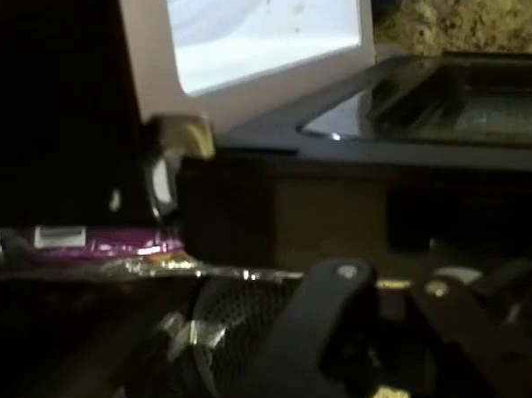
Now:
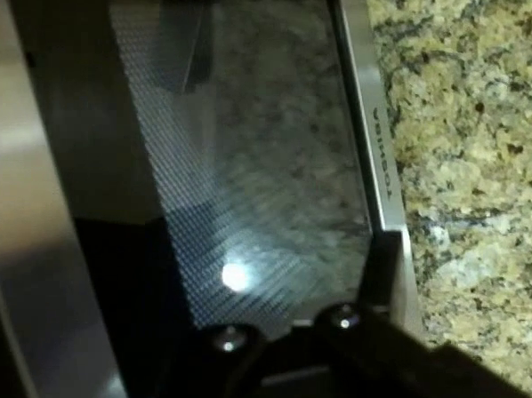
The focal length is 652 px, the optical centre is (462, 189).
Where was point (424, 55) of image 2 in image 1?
out of view
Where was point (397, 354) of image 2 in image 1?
on the gripper
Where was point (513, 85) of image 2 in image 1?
out of view
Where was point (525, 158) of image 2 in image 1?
out of view
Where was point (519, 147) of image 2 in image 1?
out of view
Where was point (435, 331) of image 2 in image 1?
out of view
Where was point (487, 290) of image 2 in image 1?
out of view
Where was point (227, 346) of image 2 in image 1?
on the gripper
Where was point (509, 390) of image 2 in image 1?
on the gripper
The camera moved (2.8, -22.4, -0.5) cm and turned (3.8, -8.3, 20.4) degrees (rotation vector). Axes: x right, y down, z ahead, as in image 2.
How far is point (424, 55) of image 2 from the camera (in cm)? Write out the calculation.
Match in image 1: out of view, so can't triangulate
Estimated depth ≈ 38.2 cm
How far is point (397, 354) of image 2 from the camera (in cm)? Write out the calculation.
Match in image 1: it moves with the camera, so can't triangulate
Estimated depth ≈ 10.0 cm
